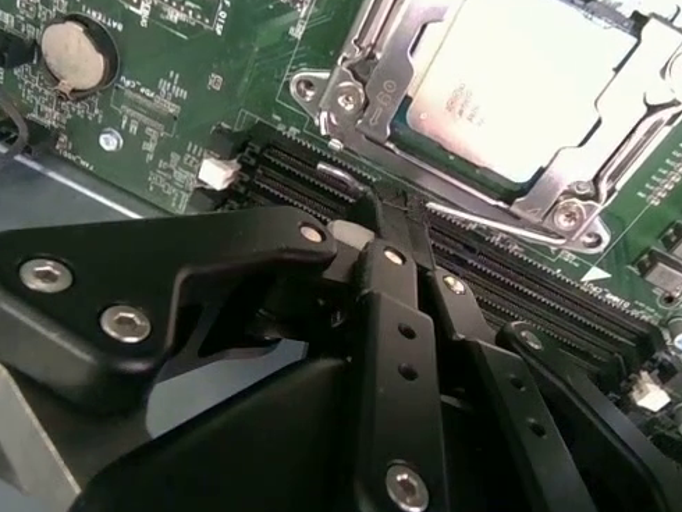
> Which is at a greater distance from the camera, the spot at pixel x=86, y=103 or the spot at pixel x=419, y=206? Answer in a sentence.
When the spot at pixel x=86, y=103 and the spot at pixel x=419, y=206 are compared by camera distance, the farther is the spot at pixel x=86, y=103.
> Which is at a greater distance from the camera, the spot at pixel x=6, y=14 or the spot at pixel x=638, y=66? Answer in a sentence.
When the spot at pixel x=6, y=14 and the spot at pixel x=638, y=66 are compared by camera distance, the farther is the spot at pixel x=6, y=14.
> Which is at a greater distance from the camera, the spot at pixel x=561, y=194 or the spot at pixel x=152, y=177? Answer in a sentence.
When the spot at pixel x=561, y=194 and the spot at pixel x=152, y=177 are compared by camera distance, the farther is the spot at pixel x=152, y=177.
> Please determine how far apart the spot at pixel x=6, y=14 and the spot at pixel x=86, y=103 are. Answer in a sentence.
The straight-line distance between the spot at pixel x=6, y=14 and the spot at pixel x=86, y=103 is 3.3 cm.
> What's the camera depth reading for the spot at pixel x=614, y=216? Answer in a sentence.
Relative to the camera, the spot at pixel x=614, y=216 sits at a depth of 15.6 cm.
> Please estimate how far the spot at pixel x=561, y=194 lies from the spot at pixel x=614, y=216. Answer in a sentence.
The distance of the spot at pixel x=561, y=194 from the spot at pixel x=614, y=216 is about 1.9 cm.
